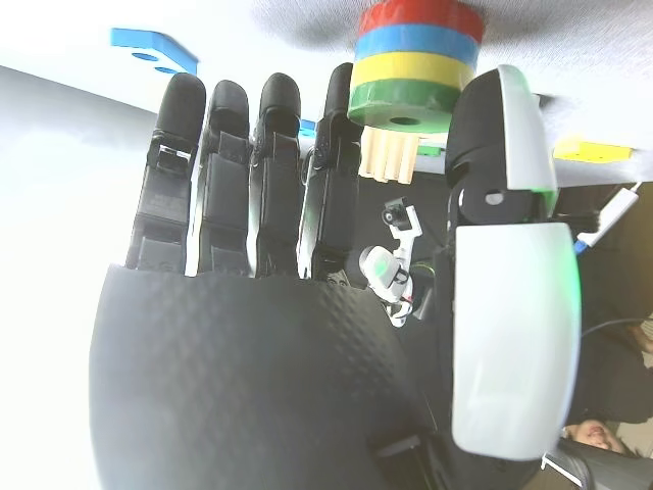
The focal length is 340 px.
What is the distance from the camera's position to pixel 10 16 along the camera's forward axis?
0.148m

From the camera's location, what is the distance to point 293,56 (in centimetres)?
16.4

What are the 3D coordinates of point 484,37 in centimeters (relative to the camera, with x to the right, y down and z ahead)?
(5.5, -8.6, 12.3)

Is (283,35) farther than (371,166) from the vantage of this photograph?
No

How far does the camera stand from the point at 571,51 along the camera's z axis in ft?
0.407

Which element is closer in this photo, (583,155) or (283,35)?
(283,35)

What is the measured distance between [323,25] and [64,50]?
0.168 m

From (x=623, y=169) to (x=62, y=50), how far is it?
51.0 centimetres

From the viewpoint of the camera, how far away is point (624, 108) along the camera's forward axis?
0.177m

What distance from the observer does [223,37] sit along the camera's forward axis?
150 mm

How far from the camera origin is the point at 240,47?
0.160 metres

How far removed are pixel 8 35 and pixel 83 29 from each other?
6.0cm

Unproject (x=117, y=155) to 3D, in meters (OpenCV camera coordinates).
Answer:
(-0.256, -0.133, 0.389)

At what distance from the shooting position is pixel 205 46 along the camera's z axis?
0.532 ft

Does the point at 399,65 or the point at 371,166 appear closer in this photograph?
the point at 399,65

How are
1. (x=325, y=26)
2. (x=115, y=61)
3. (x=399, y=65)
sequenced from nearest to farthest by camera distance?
(x=399, y=65), (x=325, y=26), (x=115, y=61)

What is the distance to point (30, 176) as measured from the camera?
305 mm

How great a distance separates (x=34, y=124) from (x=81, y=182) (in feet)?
0.239

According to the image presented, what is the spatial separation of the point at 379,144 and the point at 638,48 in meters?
0.130

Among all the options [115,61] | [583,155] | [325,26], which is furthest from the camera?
[583,155]

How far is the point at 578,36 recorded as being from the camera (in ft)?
0.369

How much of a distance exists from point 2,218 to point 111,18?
0.850ft

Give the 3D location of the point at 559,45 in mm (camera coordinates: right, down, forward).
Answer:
(82, -83, 121)
